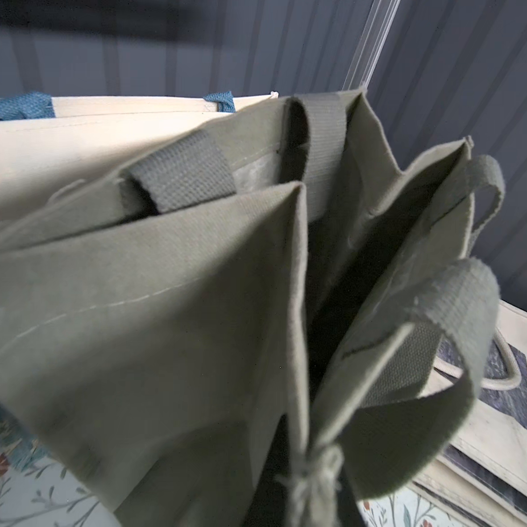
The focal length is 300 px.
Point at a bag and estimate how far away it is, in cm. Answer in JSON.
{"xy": [124, 312], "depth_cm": 10.0}
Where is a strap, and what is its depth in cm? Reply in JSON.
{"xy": [184, 174], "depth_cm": 9.2}
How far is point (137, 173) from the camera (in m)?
0.083
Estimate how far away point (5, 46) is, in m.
0.180
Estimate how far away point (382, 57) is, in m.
0.570
